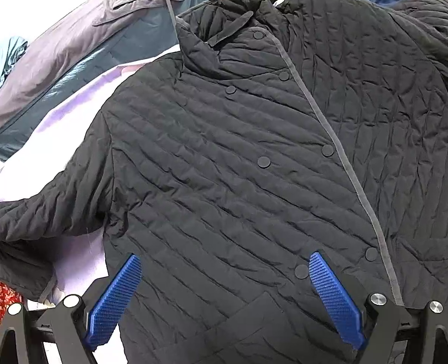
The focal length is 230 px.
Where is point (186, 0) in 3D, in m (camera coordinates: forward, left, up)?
(0.547, 0.118, 0.569)

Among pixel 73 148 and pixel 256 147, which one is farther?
pixel 73 148

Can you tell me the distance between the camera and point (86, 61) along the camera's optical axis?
60.7 cm

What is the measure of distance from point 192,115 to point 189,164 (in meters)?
0.068

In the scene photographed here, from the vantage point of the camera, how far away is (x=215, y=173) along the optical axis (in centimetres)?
25.2

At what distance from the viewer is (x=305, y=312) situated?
177mm

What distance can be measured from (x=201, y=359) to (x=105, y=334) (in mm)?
158

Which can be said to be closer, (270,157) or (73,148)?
(270,157)

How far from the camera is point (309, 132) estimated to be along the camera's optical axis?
22.8 centimetres

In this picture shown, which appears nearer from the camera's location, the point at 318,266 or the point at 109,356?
the point at 318,266

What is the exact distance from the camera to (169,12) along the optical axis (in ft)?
1.819

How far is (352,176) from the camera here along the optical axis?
0.664 feet

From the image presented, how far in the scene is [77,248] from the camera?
270 mm

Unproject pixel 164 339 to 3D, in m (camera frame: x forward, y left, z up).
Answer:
(0.188, 0.061, -0.159)

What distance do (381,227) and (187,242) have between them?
0.634 ft

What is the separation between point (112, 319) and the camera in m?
0.073

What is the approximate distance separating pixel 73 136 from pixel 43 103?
61.7 centimetres
